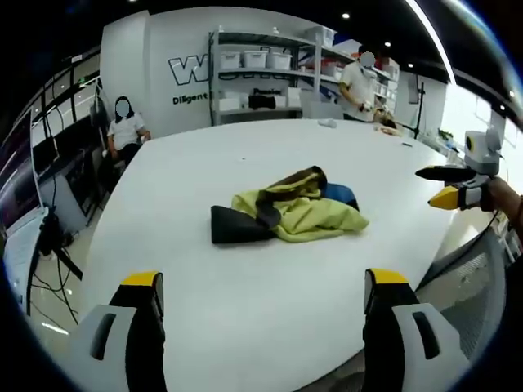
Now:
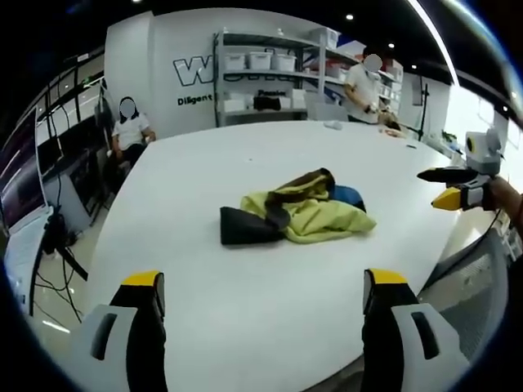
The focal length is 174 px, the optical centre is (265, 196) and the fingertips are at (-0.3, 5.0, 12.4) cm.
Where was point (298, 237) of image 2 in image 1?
[289, 235]
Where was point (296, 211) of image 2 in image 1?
[287, 210]
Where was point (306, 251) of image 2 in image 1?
[298, 250]
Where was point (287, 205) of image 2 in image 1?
[278, 203]
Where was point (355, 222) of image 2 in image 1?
[347, 221]
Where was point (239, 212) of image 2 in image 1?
[230, 212]
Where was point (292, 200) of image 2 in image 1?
[283, 198]
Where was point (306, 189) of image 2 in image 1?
[297, 187]
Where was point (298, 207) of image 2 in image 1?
[289, 206]
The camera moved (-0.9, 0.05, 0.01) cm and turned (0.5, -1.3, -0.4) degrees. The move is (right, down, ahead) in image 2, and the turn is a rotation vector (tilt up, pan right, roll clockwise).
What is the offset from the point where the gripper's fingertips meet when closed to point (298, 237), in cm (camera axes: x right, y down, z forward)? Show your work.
Same point in image 1: (289, 235)
Lens distortion: small
Without the rotation = (289, 235) rotated by (-0.5, 1.3, 0.4) degrees = (293, 237)
Parallax in x = 293 - 298 = -5 px, too small to triangulate
Estimated depth: about 29.5 cm
Right of the camera: about 5.8 cm
Down from the camera: about 7.2 cm
Offset = (right, down, depth) - fingertips = (5.8, 7.2, 29.5) - (-0.3, 5.0, 12.4) = (6.1, 2.2, 17.1) cm
Is that point where the fingertips would close? no
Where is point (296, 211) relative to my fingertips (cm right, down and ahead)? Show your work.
Same point in image 1: (287, 210)
Lens distortion: small
Without the rotation = (287, 210) rotated by (-0.5, 1.3, 0.4) degrees = (291, 212)
Parallax in x = 291 - 296 = -5 px, too small to triangulate
Estimated depth: about 32.9 cm
Right of the camera: about 5.9 cm
Down from the camera: about 3.0 cm
Offset = (right, down, depth) - fingertips = (5.9, 3.0, 32.9) - (-0.3, 5.0, 12.4) = (6.2, -2.0, 20.5) cm
Is that point where the fingertips would close? no
